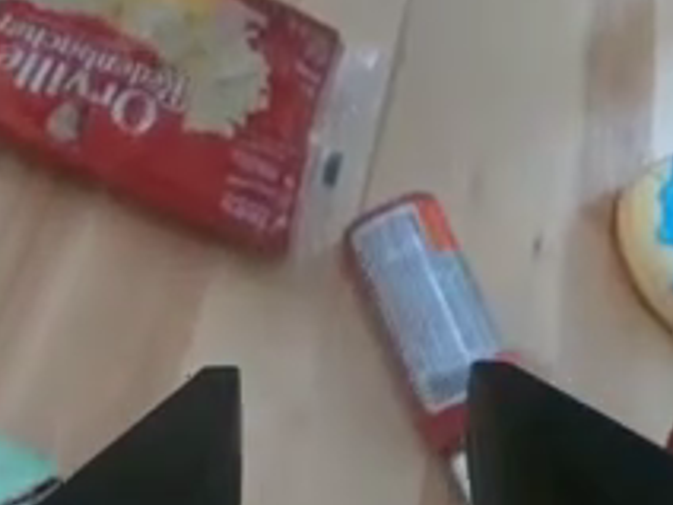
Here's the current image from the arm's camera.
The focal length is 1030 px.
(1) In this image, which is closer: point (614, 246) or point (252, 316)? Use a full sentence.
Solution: In the comparison between point (614, 246) and point (252, 316), the closer to the camera is point (252, 316).
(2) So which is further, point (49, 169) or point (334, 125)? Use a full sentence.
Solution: Between point (49, 169) and point (334, 125), the more distant from the lens is point (334, 125).
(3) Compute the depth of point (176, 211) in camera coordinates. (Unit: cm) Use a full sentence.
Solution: From the lens, point (176, 211) is about 31.7 centimetres away.
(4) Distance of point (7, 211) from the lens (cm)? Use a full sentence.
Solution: The depth of point (7, 211) is 30.3 centimetres.
